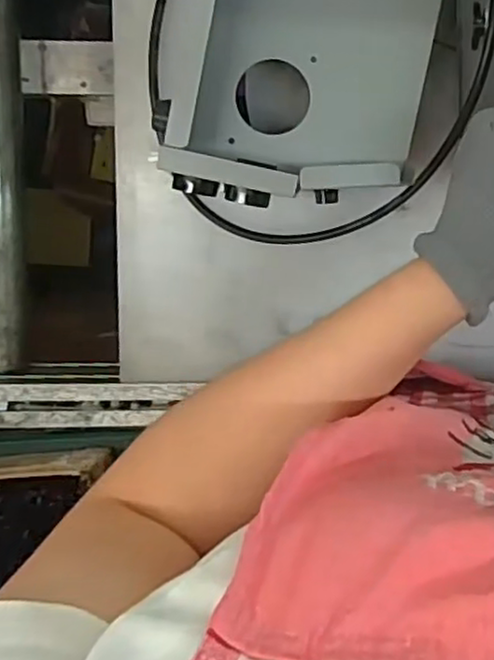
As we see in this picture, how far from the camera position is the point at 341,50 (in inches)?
18.89

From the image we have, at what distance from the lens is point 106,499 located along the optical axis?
0.358 m

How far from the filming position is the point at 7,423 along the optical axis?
65.5 centimetres

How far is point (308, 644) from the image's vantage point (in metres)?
0.216

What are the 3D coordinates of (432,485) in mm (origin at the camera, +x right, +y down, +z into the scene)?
(75, 61, 279)

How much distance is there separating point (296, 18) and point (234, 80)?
0.065 m

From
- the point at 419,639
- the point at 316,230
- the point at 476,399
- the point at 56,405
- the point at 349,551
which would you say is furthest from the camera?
the point at 56,405

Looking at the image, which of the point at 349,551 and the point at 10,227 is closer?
the point at 349,551

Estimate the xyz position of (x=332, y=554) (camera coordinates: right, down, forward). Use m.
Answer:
(0.030, 0.074, 0.242)

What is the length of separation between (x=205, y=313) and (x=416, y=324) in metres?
0.297

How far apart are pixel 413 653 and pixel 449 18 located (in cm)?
47.8

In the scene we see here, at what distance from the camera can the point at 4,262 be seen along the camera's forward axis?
64.8cm

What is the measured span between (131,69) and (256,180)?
185 mm

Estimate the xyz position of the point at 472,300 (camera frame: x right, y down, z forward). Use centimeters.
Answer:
(10.7, -1.4, 31.7)

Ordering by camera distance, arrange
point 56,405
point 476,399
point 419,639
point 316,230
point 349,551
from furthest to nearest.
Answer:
point 56,405 > point 316,230 > point 476,399 > point 349,551 > point 419,639

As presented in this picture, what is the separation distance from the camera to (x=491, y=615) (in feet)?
0.726

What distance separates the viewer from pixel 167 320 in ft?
2.022

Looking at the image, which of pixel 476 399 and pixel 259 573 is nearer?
pixel 259 573

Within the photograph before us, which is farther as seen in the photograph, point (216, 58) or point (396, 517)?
point (216, 58)

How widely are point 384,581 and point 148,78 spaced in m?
0.460

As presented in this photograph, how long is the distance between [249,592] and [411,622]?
5.0 cm

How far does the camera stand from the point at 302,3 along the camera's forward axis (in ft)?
1.554

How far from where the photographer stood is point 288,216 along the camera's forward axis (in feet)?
1.942
